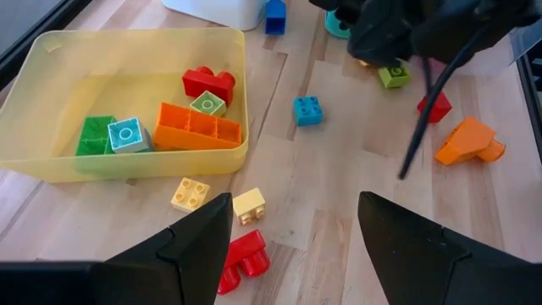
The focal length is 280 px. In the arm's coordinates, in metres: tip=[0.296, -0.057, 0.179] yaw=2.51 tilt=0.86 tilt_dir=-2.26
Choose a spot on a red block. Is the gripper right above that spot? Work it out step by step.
Red block: at (241, 259)
Spot straight below the gripper: (273, 266)
Offset right in the image: about -0.032 m
Offset up in the image: about 0.003 m
Image right, in the arm's axes = (cos(yaw), sin(yaw)) = (cos(2.51), sin(2.51)) = (-0.807, 0.590)
Image up, in the arm's axes = (-sin(yaw), cos(yaw)) = (-0.590, -0.807)
Move = offset right * image right + offset up * image up = -0.032 * (-0.807, 0.590) + 0.003 * (-0.590, -0.807) = (0.024, -0.021) m
New position = tip + move = (0.296, -0.057) + (0.024, -0.021) = (0.320, -0.078) m
Length of the move = sqrt(0.024^2 + (-0.021)^2) = 0.032 m
Lined up (within 0.02 m)? 0.032 >= 0.02, so no
